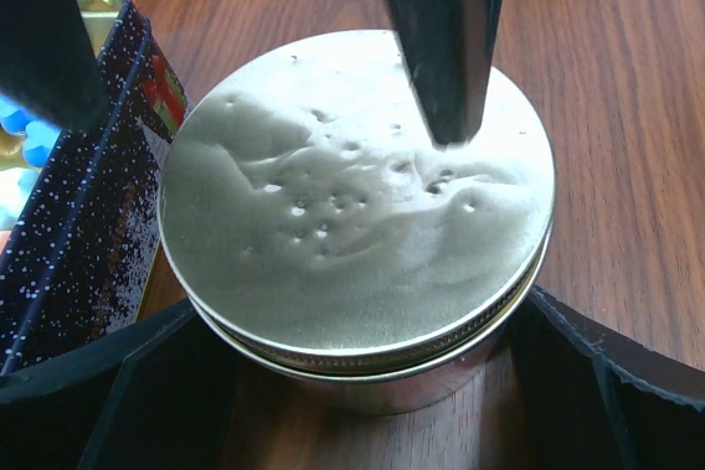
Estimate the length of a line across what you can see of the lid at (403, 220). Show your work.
Physical size ≈ 7.9 cm
Endpoints: (175, 137), (529, 266)
Size in pixels = √((529 - 175)² + (266 - 137)²) = 377 px
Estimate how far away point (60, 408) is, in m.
0.066
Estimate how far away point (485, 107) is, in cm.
10.6
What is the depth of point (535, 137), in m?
0.100
